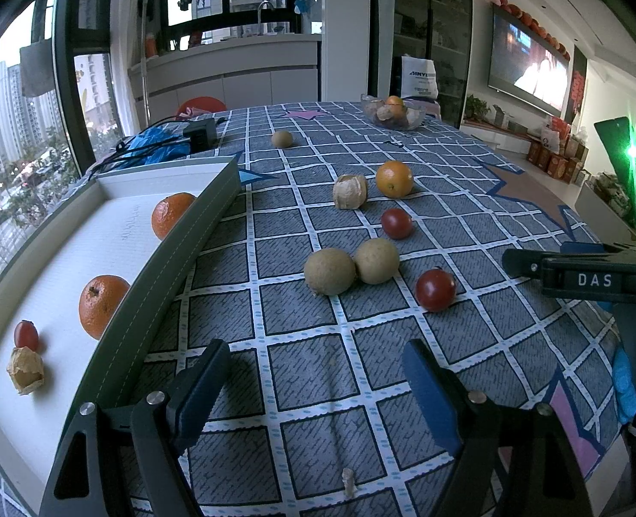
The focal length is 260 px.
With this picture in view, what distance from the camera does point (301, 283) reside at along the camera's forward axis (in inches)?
5.95

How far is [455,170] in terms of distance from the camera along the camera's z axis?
0.294 metres

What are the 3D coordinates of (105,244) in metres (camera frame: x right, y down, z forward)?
(-0.189, -0.016, 0.179)

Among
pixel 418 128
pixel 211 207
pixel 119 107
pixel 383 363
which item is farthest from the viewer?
pixel 119 107

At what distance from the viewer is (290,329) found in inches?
5.06

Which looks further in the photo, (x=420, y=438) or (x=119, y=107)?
(x=119, y=107)

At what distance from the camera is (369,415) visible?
9.6cm

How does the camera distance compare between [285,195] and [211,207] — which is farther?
[285,195]

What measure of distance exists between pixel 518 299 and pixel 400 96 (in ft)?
5.892

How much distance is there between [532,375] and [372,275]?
11.3 cm

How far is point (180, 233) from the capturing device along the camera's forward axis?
14.2cm

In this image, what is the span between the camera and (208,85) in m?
1.201

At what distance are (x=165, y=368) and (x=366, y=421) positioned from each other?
99 mm

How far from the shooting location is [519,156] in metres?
2.290

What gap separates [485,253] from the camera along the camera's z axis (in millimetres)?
174

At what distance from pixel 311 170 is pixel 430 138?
0.831 ft

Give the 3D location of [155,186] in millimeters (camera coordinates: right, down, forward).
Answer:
(-175, -81, 240)

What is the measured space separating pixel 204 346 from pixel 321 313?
0.063 meters

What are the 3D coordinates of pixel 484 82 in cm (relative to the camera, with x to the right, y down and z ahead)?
(165.4, -179.6, 181.2)

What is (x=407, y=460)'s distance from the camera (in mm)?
79

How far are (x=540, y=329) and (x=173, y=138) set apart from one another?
1.534 ft

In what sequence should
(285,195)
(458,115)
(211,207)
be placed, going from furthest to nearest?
1. (458,115)
2. (285,195)
3. (211,207)

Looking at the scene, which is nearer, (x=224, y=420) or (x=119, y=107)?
(x=224, y=420)
